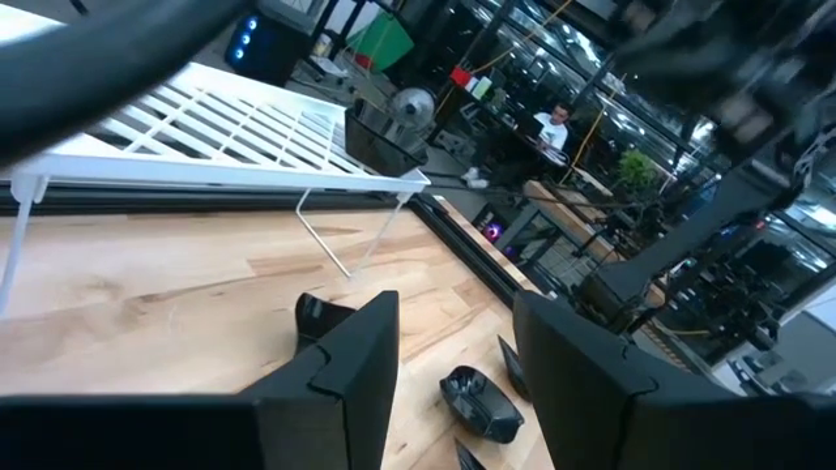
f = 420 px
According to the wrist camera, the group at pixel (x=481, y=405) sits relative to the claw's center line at 0.254m down.
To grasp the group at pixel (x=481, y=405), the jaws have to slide right.
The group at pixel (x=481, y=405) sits 0.436m from the camera.
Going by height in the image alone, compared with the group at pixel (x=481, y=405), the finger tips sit higher.
